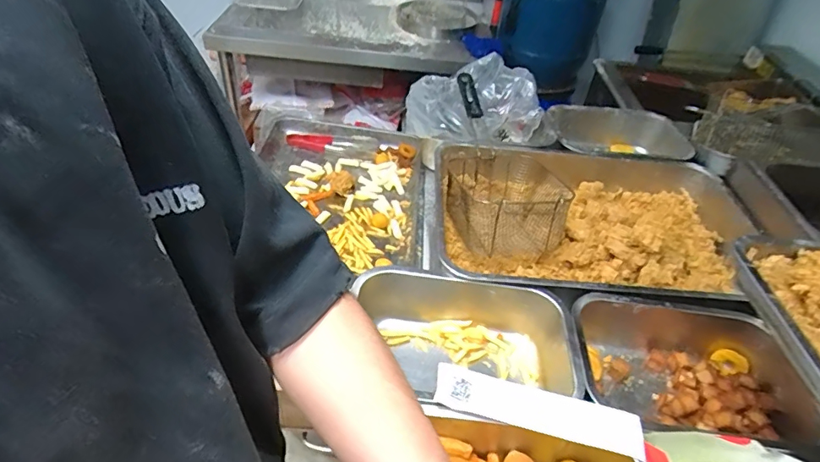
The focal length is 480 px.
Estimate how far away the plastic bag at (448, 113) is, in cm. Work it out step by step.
Opposite edges: (404, 127), (555, 137)
True size ≈ 32.3 cm
Size in pixels = √((555 − 404)² + (137 − 127)²) = 151 px
Distance = focal length × true size / size in pixels = 480 × 32.3 / 151 = 102.7 cm
